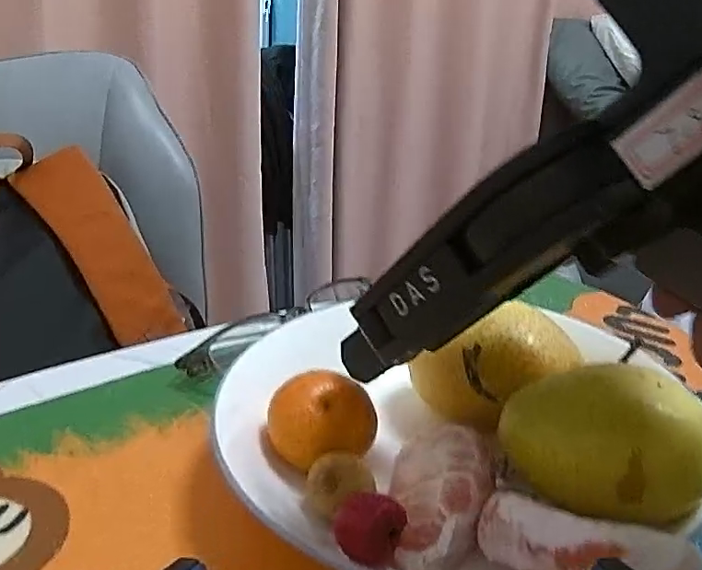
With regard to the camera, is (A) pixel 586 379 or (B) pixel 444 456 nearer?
(A) pixel 586 379

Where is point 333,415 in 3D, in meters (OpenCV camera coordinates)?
(-0.007, 0.049, 0.258)

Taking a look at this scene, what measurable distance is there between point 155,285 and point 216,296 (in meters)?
1.022

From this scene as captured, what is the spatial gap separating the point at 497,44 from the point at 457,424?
5.666ft

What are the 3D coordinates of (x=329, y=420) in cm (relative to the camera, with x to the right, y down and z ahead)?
(-0.8, 5.1, 25.7)

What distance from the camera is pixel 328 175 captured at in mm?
1641

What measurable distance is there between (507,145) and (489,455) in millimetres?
1822

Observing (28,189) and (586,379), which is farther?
(28,189)

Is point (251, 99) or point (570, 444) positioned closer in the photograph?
point (570, 444)

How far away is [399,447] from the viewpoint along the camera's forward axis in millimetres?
290

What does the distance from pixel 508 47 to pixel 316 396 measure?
177.4 cm

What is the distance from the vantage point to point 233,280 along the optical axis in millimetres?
1618

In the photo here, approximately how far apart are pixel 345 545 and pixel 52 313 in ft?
1.396

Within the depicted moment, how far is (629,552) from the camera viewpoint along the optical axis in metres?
0.161

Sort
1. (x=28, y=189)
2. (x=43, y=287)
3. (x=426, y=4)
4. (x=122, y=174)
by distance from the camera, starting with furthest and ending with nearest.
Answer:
(x=426, y=4)
(x=122, y=174)
(x=28, y=189)
(x=43, y=287)

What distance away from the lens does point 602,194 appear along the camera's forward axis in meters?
0.128

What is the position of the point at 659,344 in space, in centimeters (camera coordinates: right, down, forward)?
(19.5, 3.3, 40.5)

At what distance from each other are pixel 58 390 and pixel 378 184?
4.758 feet

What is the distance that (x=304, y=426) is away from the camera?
0.840 feet

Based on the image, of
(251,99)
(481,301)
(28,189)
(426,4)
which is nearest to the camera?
(481,301)

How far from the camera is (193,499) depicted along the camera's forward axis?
267mm

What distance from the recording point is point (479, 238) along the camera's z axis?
5.45 inches

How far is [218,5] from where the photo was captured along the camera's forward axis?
136.0 cm
